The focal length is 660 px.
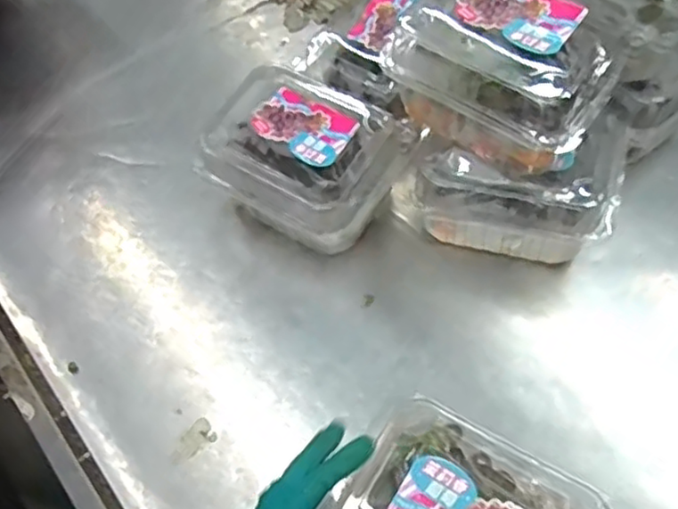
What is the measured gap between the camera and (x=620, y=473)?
535 mm

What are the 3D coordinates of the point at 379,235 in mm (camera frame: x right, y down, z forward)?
(42, -19, 686)

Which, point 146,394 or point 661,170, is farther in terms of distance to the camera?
point 661,170

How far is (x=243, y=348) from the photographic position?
0.620 meters

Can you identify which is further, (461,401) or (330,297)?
(330,297)

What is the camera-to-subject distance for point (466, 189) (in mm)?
601

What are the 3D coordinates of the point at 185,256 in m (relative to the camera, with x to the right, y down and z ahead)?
(-0.161, 0.002, 0.692)

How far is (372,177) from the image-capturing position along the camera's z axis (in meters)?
0.620

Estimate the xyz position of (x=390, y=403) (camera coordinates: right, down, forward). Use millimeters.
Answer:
(45, 131, 577)

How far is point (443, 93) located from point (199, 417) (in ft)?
1.147

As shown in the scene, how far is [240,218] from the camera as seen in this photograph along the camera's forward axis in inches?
27.45

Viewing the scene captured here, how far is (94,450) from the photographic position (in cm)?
57.1

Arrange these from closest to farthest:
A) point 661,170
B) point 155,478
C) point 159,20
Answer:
1. point 155,478
2. point 661,170
3. point 159,20

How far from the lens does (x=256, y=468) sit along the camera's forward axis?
22.18 inches

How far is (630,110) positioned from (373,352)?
0.348 m

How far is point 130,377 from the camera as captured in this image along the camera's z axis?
0.609 metres

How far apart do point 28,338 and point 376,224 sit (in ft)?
1.189

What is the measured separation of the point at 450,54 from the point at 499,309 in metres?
0.240

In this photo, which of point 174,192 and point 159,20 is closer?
point 174,192

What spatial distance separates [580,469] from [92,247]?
51.6cm

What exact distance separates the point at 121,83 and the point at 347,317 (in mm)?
422

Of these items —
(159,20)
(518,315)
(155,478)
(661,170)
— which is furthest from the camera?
(159,20)

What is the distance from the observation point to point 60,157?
2.497 feet
